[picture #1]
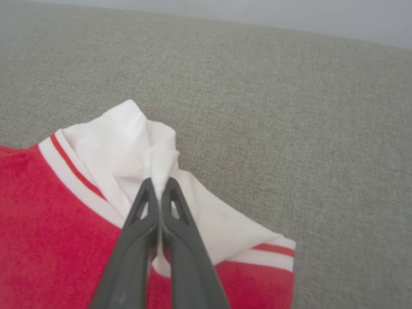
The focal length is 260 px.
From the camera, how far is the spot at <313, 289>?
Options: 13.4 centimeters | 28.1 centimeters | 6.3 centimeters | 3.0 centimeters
13.4 centimeters
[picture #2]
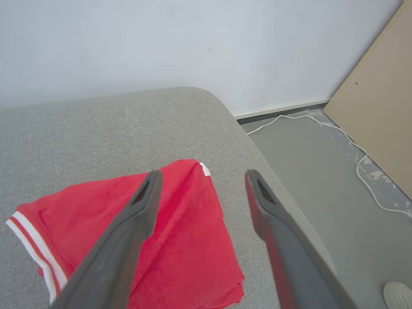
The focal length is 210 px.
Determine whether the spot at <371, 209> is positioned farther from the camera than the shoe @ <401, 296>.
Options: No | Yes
Yes
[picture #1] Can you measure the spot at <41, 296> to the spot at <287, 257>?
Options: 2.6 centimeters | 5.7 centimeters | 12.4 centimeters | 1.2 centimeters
12.4 centimeters
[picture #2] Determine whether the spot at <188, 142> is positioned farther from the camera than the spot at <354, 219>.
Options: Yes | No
No
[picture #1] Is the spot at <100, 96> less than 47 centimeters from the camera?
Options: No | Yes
Yes
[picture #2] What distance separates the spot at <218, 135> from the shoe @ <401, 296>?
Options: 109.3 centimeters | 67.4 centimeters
67.4 centimeters
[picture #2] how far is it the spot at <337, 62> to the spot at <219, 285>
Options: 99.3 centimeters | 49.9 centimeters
99.3 centimeters
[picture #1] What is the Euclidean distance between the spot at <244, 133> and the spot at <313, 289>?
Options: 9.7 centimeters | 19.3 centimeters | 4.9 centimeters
9.7 centimeters
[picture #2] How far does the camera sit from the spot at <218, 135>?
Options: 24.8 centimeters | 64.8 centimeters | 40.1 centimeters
40.1 centimeters
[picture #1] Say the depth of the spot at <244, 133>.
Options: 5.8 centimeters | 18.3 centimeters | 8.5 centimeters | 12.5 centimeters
18.3 centimeters
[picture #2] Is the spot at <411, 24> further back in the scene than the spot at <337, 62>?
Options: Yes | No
No
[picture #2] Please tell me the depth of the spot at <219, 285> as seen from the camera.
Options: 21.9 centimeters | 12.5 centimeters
21.9 centimeters
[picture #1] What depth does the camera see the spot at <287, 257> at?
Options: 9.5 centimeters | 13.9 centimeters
13.9 centimeters
